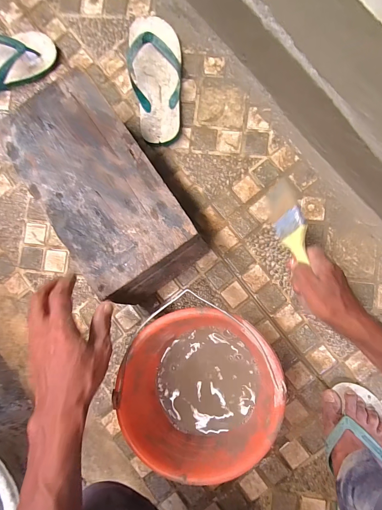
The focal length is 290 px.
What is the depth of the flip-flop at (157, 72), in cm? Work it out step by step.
Edges: (154, 15), (154, 144)
Actual size ≈ 25.8 cm
Size in the image = 144 - 15 = 129 px
Depth = focal length · actual size / size in the image = 290 · 25.8 / 129 = 58.0 cm
